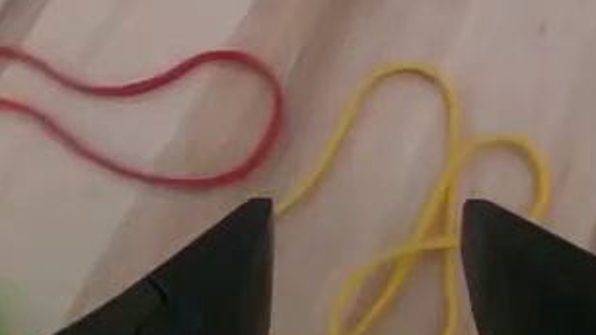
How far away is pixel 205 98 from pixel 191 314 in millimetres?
86

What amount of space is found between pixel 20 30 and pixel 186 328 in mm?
115

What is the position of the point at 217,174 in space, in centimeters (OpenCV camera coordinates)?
(-1.8, 0.1, 14.5)

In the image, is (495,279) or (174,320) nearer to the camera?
(174,320)

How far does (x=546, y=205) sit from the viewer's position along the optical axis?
13.9cm

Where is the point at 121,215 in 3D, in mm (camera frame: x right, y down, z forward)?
(-40, 11, 146)

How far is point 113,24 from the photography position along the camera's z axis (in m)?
0.15

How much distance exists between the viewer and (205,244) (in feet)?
0.29

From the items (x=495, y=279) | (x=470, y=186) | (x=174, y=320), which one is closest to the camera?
(x=174, y=320)

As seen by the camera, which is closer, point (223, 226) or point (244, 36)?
point (223, 226)

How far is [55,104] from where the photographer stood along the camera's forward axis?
0.15 m

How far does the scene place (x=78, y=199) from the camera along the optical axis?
0.15 meters

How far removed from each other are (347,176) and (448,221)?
0.03 metres

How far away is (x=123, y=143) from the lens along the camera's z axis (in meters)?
0.15

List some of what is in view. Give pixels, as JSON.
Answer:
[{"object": "yellow rubber band", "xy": [409, 246]}]

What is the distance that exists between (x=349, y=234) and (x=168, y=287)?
0.07 metres

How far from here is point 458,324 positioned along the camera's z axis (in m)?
0.14

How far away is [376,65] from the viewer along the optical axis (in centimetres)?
14.6
